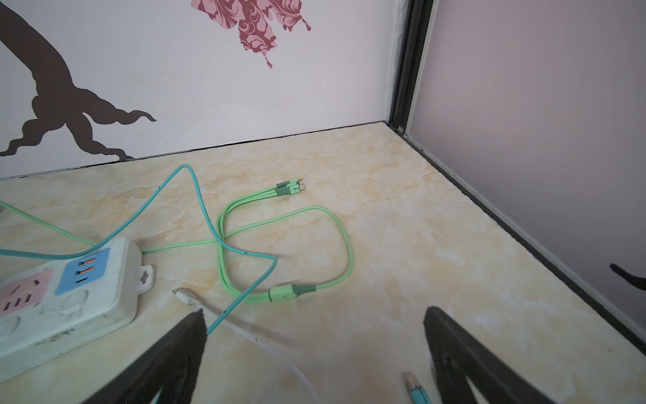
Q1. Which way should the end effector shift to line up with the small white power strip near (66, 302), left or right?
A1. Pretty sure it's left.

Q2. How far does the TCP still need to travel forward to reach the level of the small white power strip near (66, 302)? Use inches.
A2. About 2.4 in.

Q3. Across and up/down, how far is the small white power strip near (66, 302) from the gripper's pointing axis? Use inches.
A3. It's 7.5 in to the left and 2.5 in down in the gripper's frame.

